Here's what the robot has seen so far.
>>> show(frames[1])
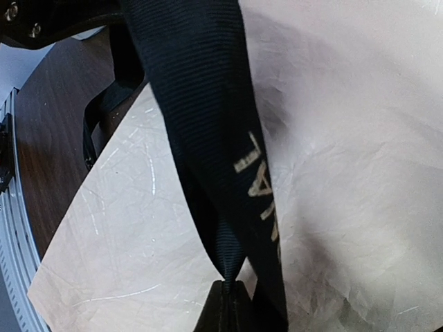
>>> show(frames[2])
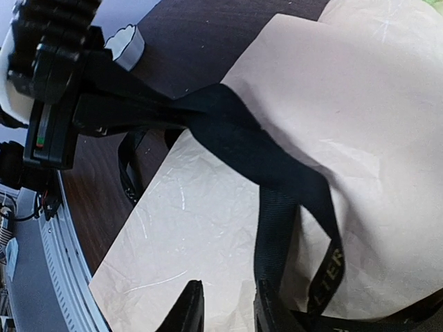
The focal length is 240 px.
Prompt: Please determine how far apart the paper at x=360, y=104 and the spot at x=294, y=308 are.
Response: about 130 mm

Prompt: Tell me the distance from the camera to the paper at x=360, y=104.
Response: about 122 mm

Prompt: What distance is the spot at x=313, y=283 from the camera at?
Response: about 118 mm

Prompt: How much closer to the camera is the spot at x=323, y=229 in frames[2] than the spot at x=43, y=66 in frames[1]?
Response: 243 mm

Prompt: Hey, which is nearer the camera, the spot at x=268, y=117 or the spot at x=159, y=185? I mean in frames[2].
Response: the spot at x=268, y=117

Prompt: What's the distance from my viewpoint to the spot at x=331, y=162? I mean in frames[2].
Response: about 123 mm

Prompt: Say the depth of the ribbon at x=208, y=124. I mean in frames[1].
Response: about 53 mm

